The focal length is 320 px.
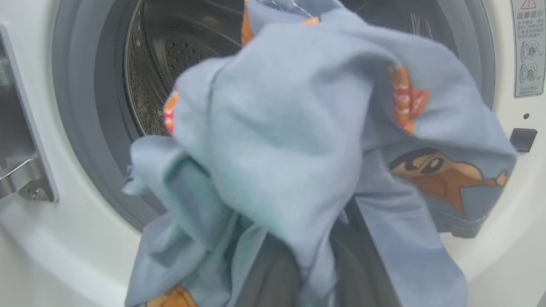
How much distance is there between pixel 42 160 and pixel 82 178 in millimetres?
29

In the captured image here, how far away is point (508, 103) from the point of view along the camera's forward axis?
0.225m

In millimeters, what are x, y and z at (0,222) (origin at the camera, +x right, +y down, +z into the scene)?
(-209, 52, 279)

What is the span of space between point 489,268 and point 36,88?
0.405 m

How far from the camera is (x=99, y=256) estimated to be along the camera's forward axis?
31.1 cm

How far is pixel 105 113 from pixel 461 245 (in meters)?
0.333

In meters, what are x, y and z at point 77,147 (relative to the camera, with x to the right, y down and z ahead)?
(-0.141, -0.005, 0.257)

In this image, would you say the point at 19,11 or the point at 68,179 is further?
the point at 68,179

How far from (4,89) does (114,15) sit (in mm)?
89

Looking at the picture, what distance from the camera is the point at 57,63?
0.742 ft

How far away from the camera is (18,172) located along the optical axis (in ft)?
0.829

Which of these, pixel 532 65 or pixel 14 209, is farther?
pixel 14 209

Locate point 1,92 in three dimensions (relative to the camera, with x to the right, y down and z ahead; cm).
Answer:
(-17.7, -4.0, 23.1)

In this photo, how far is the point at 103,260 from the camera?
0.313m

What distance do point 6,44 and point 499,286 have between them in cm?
45.6

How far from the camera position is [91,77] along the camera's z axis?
233mm

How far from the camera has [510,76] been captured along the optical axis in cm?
21.4

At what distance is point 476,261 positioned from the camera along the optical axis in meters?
0.293

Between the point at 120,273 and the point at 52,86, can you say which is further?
the point at 120,273

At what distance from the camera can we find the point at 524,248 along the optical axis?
27.7cm

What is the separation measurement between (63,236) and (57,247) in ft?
0.039
